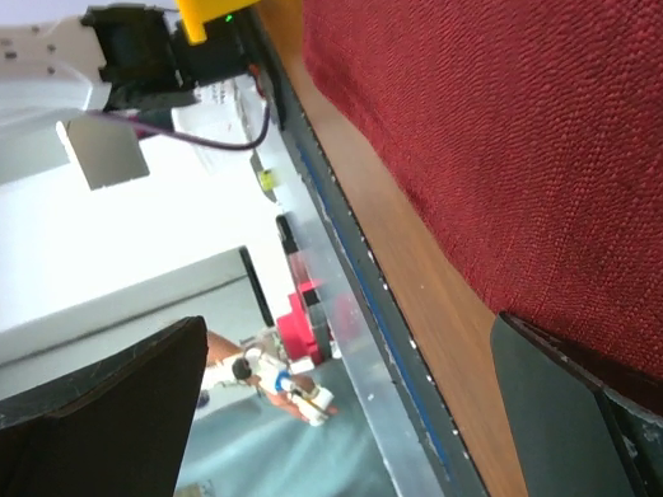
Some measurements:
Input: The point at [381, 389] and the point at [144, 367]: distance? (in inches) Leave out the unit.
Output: 17.1
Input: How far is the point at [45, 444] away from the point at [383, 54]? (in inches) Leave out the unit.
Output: 5.8
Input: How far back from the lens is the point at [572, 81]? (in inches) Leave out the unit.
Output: 3.5
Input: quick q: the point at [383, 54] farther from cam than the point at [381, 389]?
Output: No
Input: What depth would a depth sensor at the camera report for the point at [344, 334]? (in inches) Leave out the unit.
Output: 26.7
